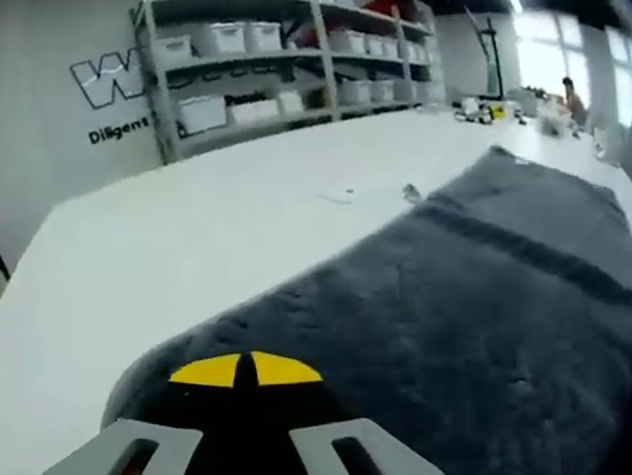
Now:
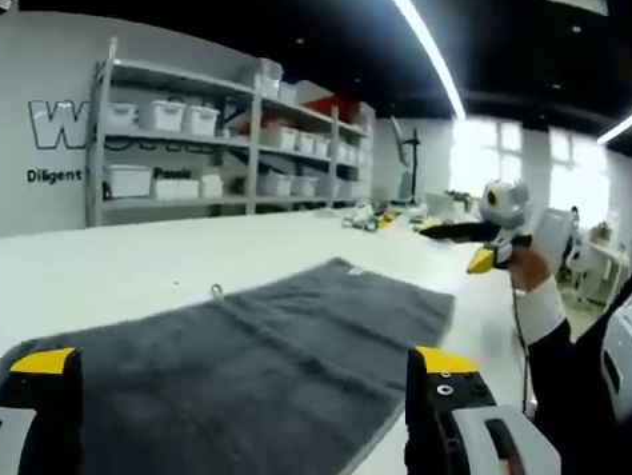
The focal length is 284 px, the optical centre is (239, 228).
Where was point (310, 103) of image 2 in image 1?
[367, 5]
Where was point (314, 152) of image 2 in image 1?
[384, 54]
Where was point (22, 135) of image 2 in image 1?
[72, 101]
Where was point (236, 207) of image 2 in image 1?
[321, 119]
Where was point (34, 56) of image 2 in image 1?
[59, 25]
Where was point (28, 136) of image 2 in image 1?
[80, 100]
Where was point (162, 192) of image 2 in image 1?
[240, 117]
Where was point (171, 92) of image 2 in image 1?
[220, 18]
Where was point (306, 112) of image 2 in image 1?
[366, 14]
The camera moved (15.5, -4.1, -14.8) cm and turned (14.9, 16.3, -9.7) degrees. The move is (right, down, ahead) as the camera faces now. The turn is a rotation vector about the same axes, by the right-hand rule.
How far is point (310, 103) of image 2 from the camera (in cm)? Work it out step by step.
Match in image 1: (367, 5)
Lens distortion: too large to triangulate
Estimated depth ~ 416.9 cm
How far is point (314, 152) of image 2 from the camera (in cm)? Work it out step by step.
Match in image 1: (384, 54)
Lens distortion: too large to triangulate
Estimated depth ~ 342.3 cm
